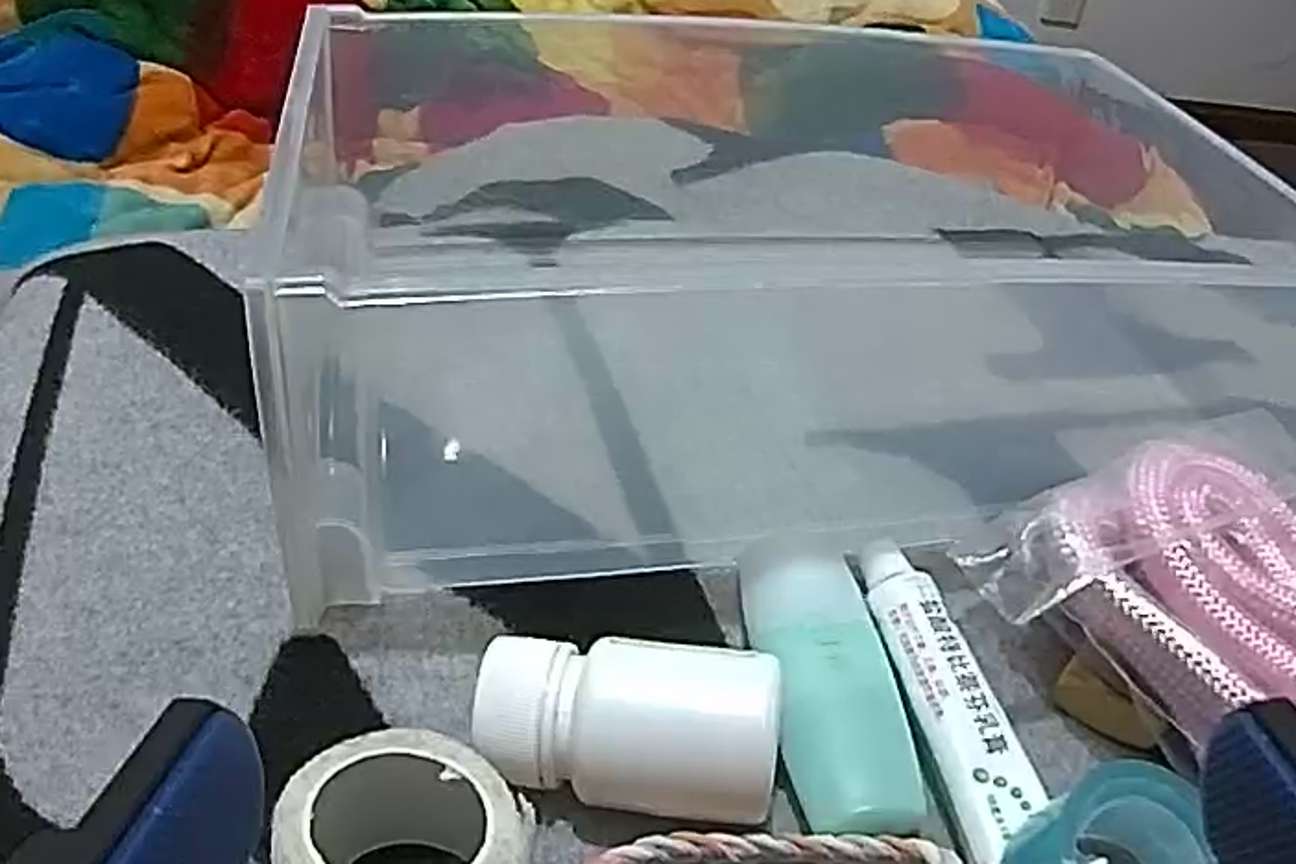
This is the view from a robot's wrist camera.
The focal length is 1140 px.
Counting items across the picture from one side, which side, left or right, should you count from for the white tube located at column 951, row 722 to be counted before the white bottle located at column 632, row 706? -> right
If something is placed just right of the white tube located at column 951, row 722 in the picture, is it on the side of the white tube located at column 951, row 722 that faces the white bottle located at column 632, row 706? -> no
